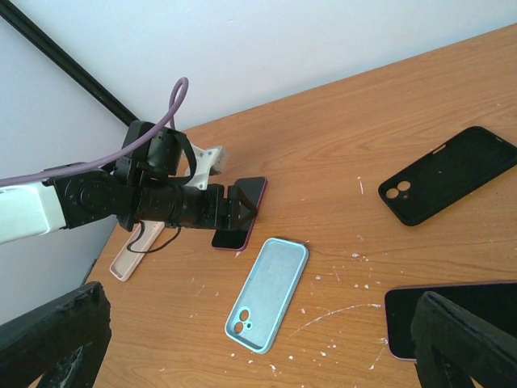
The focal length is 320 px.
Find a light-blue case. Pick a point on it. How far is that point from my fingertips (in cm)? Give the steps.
Where the fingertips would meet: at (263, 300), depth ≈ 9.6 cm
Light-blue case: at (259, 309), depth ≈ 42.9 cm
Forward = object depth - fingertip depth = 42.9 - 9.6 = 33.3 cm
Right of the fingertips ≈ 0.1 cm
Down from the fingertips ≈ 12.6 cm
Distance = √(forward² + right² + down²) = √(33.3² + 0.1² + 12.6²) = 35.6 cm
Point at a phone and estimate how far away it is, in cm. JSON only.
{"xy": [490, 301], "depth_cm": 29.6}
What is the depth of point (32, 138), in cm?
72.9
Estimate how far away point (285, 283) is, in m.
0.429
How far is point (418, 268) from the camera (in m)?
0.353
